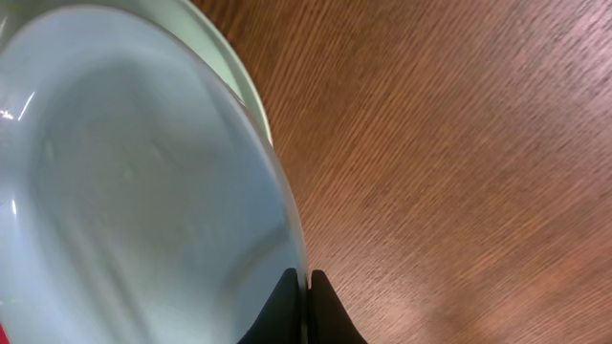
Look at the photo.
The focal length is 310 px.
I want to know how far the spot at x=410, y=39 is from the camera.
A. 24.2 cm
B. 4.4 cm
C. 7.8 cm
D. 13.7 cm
D. 13.7 cm
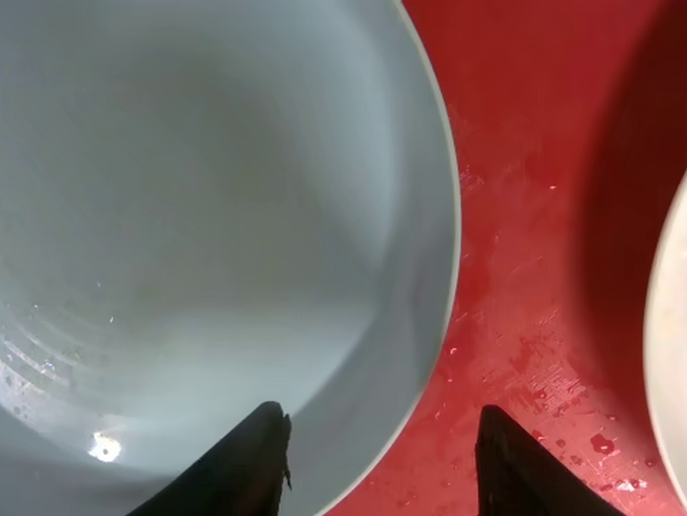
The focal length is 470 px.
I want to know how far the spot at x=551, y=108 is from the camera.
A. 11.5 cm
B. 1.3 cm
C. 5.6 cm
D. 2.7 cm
A. 11.5 cm
